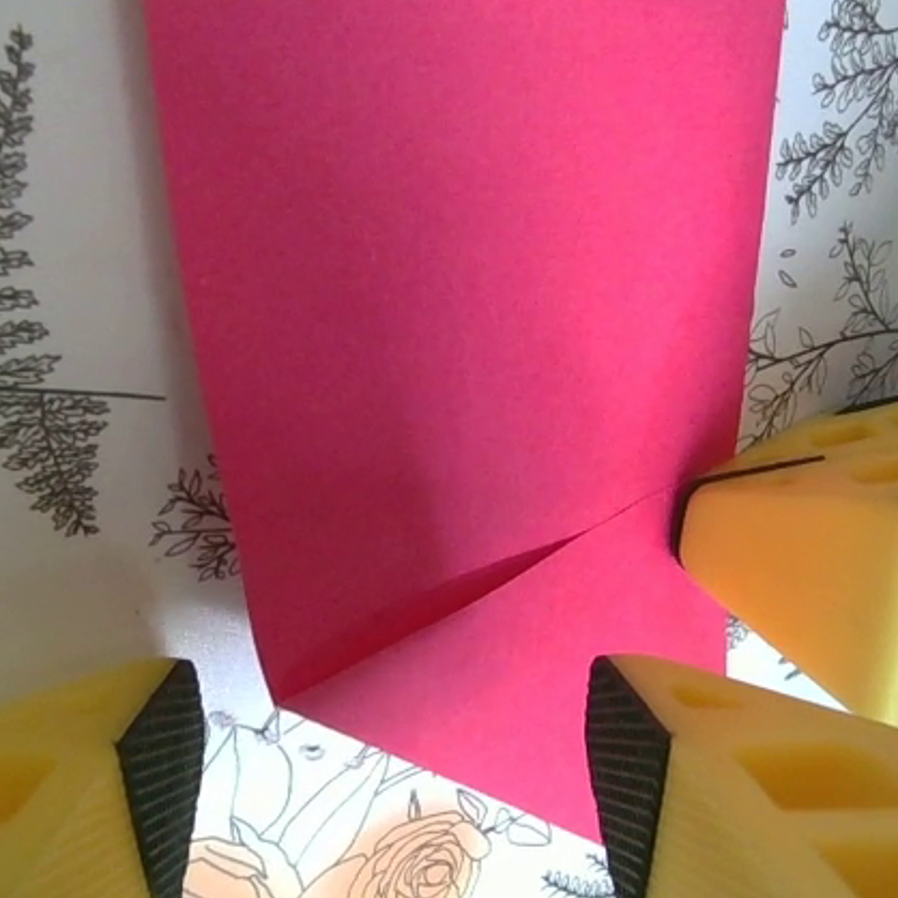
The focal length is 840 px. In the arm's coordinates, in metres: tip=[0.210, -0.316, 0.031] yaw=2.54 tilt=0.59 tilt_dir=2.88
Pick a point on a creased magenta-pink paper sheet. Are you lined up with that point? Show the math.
Creased magenta-pink paper sheet: at (465, 99)
Spot straight below the gripper: (327, 629)
Offset right in the image ≈ 0.019 m
Offset up in the image ≈ 0.064 m
Image right, in the arm's axes = (cos(yaw), sin(yaw)) = (cos(2.54), sin(2.54)) = (-0.824, 0.566)
Image up, in the arm's axes = (-sin(yaw), cos(yaw)) = (-0.566, -0.824)
Move = offset right × image right + offset up × image up = 0.019 × (-0.824, 0.566) + 0.064 × (-0.566, -0.824) = (-0.052, -0.042) m
Goal = tip + move = (0.210, -0.316) + (-0.052, -0.042) = (0.158, -0.358) m
Length of the move = √((-0.052)² + (-0.042)²) = 0.067 m
Lined up (within 0.02 m)? 0.067 ≥ 0.02, so no
